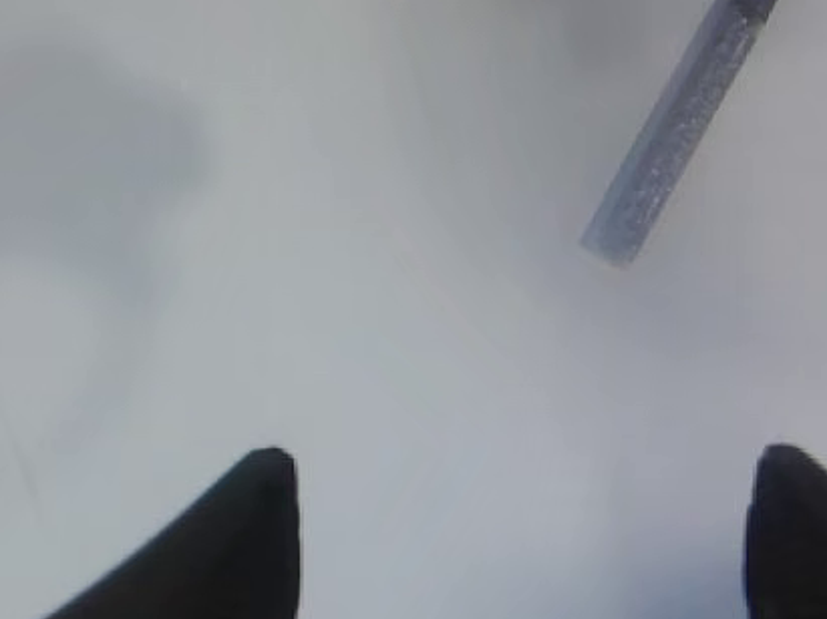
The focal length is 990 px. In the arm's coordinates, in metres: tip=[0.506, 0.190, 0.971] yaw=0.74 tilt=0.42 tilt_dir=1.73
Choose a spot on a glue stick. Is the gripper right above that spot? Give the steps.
Glue stick: at (693, 93)
Where the gripper would land: (366, 338)
Gap right in the image ≈ 0.111 m
Gap up in the image ≈ 0.083 m
Image right, in the arm's axes = (cos(yaw), sin(yaw)) = (cos(0.74), sin(0.74)) = (0.738, 0.674)
Image up, in the arm's axes = (-sin(yaw), cos(yaw)) = (-0.674, 0.738)
Move = gap right × image right + gap up × image up = 0.111 × (0.738, 0.674) + 0.083 × (-0.674, 0.738) = (0.026, 0.136) m
Target = tip + move = (0.506, 0.190) + (0.026, 0.136) = (0.532, 0.326) m
Distance to move = √(0.026² + 0.136²) = 0.138 m
Lined up (within 0.02 m)? 0.138 ≥ 0.02, so no
